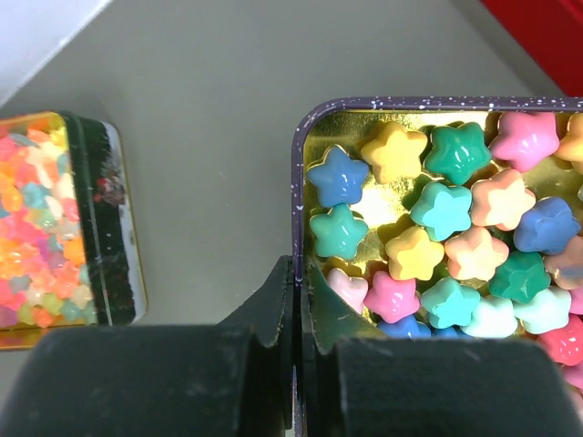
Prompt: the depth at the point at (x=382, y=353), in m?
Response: 0.032

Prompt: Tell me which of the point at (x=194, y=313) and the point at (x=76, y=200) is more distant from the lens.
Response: point at (x=194, y=313)

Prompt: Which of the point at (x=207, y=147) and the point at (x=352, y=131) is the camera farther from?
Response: point at (x=207, y=147)

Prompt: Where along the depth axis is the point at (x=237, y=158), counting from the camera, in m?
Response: 0.279

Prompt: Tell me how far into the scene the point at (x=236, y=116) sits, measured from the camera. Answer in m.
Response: 0.276

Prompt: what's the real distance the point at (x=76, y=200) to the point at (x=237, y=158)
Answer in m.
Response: 0.117

